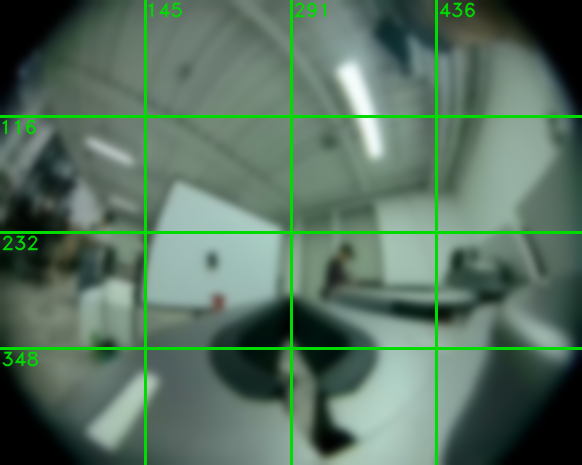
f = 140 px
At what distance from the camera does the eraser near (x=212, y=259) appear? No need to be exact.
approx. 0.8m
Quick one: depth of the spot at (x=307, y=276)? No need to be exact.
approx. 2.5m
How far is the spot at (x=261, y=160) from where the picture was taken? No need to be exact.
approx. 1.8m
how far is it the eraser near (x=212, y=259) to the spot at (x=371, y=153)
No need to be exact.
approx. 1.7m
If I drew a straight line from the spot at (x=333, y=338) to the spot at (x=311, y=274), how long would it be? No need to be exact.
approx. 2.5m
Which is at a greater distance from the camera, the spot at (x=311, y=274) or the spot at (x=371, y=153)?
the spot at (x=311, y=274)
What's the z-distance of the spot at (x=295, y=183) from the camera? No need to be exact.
approx. 2.2m
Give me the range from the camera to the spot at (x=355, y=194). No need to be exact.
approx. 2.1m
